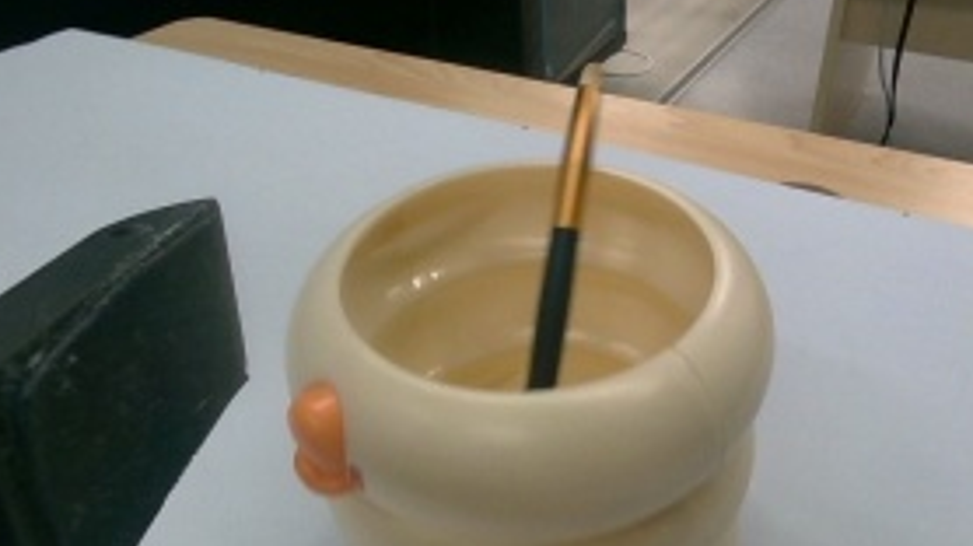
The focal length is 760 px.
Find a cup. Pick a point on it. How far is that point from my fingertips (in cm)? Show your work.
Where the fingertips would meet: pixel (632, 295), depth ~ 11.2 cm
Cup: pixel (533, 505), depth ~ 13.2 cm
Forward = object depth - fingertip depth = 13.2 - 11.2 = 2.0 cm
Right of the fingertips ~ -1.6 cm
Down from the fingertips ~ 3.8 cm
Straight-line distance = sqrt(forward**2 + right**2 + down**2) = sqrt(2.0**2 + (-1.6)**2 + 3.8**2) = 4.6 cm
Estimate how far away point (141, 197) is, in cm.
37.3
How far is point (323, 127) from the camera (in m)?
0.430
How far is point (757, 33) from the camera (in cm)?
239.6
